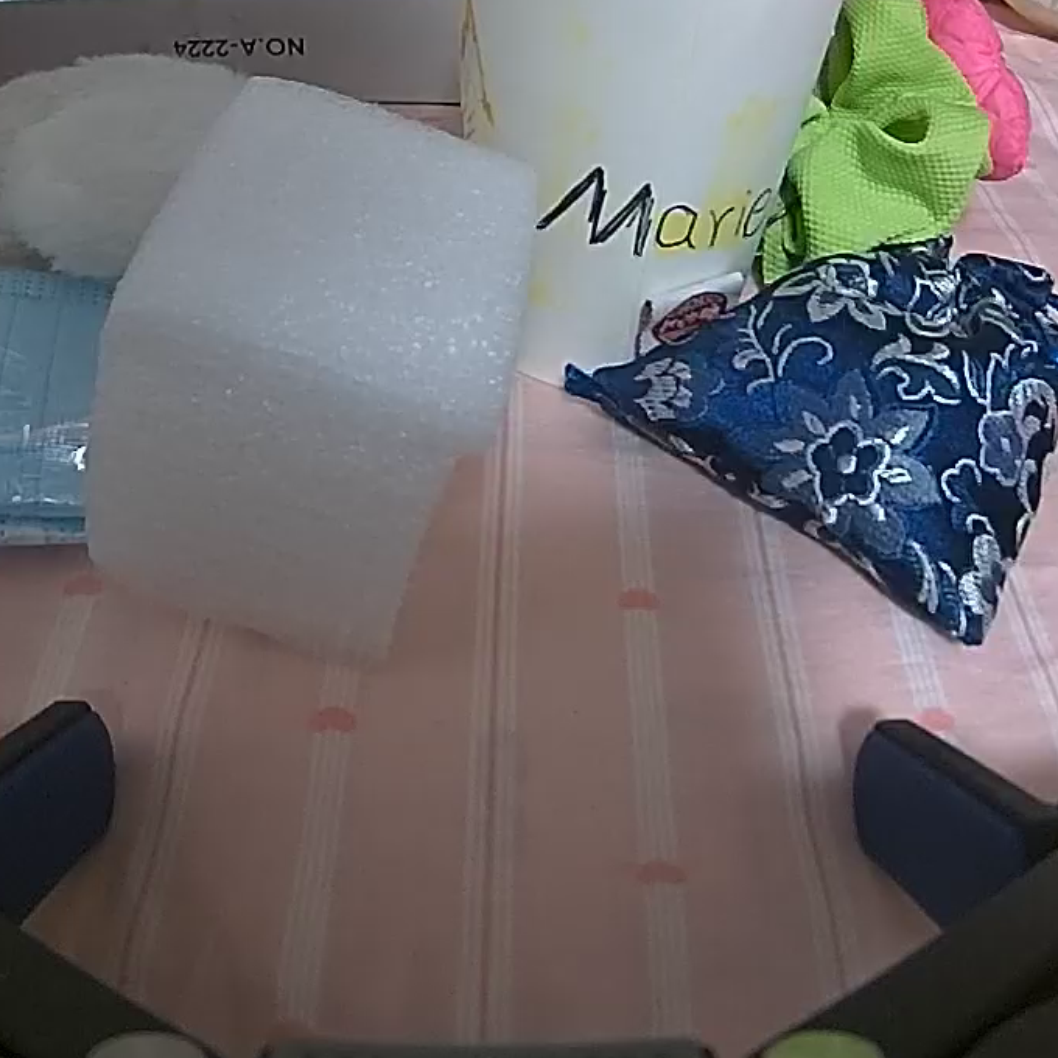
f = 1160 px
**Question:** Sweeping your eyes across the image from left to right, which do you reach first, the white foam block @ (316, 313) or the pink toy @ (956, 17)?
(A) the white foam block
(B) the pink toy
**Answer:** (A) the white foam block

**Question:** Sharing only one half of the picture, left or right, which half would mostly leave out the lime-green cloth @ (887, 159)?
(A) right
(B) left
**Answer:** (B) left

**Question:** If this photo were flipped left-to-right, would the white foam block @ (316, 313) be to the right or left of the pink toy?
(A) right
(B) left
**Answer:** (A) right

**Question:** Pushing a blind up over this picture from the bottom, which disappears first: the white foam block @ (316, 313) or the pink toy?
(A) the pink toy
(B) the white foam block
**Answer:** (B) the white foam block

